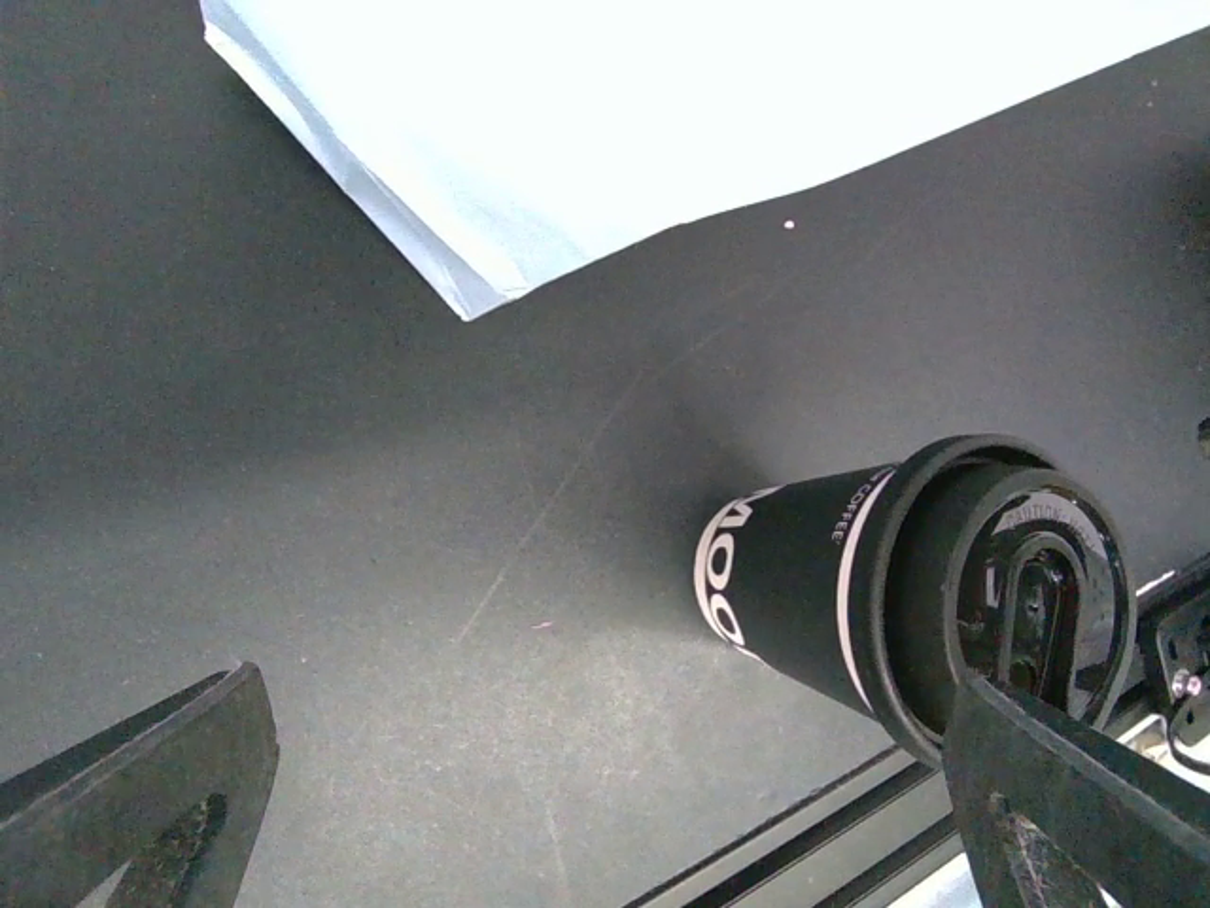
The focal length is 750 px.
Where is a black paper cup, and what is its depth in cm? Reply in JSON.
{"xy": [876, 585], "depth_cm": 17.9}
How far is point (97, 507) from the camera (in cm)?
20.8
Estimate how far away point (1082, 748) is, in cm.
7.1
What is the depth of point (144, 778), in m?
0.070
